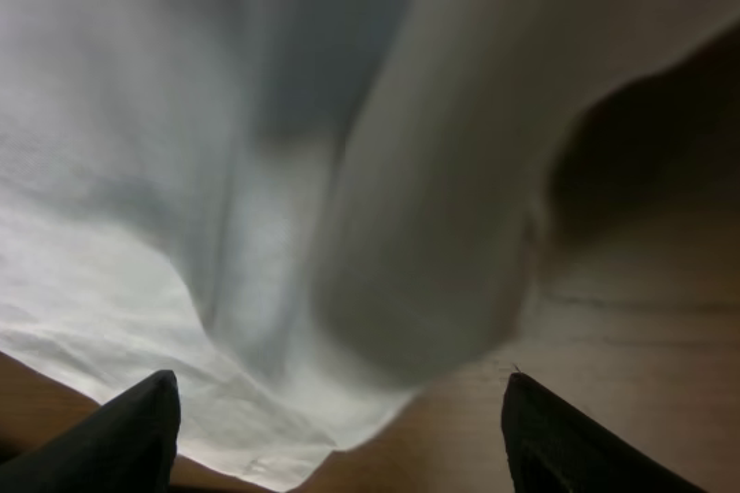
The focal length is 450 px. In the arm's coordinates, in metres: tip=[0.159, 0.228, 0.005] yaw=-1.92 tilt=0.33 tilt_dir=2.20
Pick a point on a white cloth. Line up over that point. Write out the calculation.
White cloth: at (258, 163)
Spot straight below the gripper: (356, 332)
Error right in the picture: about -0.019 m
Error up in the picture: about 0.045 m
Picture right, in the arm's axes = (cos(yaw), sin(yaw)) = (cos(-1.92), sin(-1.92)) = (-0.342, -0.940)
Picture up, in the arm's axes = (-sin(yaw), cos(yaw)) = (0.940, -0.342)
Move = error right * picture right + error up * picture up = -0.019 * (-0.342, -0.940) + 0.045 * (0.940, -0.342) = (0.049, 0.002) m
Target = tip + move = (0.159, 0.228) + (0.049, 0.002) = (0.208, 0.230) m
Length of the move = sqrt(0.049^2 + 0.002^2) = 0.049 m
Already lined up (within 0.02 m)? 0.049 >= 0.02, so no
